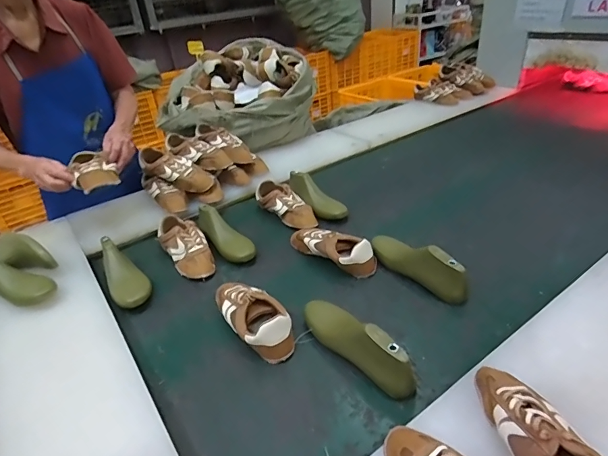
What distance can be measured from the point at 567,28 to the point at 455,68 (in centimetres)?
48.9

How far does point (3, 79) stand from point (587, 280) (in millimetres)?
1423

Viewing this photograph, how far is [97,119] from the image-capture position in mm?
1176

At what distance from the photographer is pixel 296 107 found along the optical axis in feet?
4.89

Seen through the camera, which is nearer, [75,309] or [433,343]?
[433,343]

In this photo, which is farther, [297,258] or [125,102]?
[125,102]

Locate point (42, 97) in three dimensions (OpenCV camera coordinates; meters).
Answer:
(-0.700, -0.349, 1.080)

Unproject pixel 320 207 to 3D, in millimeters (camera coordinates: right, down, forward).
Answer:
(48, -59, 1145)

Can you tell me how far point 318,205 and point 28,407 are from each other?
0.78 metres

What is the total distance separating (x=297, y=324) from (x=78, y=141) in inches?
33.85

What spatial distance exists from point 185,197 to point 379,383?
0.78m

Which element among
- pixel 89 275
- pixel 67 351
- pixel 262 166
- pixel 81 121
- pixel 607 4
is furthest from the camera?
pixel 607 4

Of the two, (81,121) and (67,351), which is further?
(81,121)

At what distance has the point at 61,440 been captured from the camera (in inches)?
22.64

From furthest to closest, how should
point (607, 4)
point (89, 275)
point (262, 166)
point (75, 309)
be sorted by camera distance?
point (607, 4), point (262, 166), point (89, 275), point (75, 309)

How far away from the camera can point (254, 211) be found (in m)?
1.22

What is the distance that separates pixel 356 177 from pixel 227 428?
1028 mm

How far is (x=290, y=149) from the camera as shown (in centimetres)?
158.1

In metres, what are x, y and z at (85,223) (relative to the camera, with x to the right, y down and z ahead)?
(-0.642, -0.013, 1.186)

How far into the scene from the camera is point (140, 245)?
113.2cm

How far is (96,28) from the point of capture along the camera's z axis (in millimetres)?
1159

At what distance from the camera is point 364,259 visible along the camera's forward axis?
35.39 inches

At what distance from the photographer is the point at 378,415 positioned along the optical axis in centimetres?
62.4
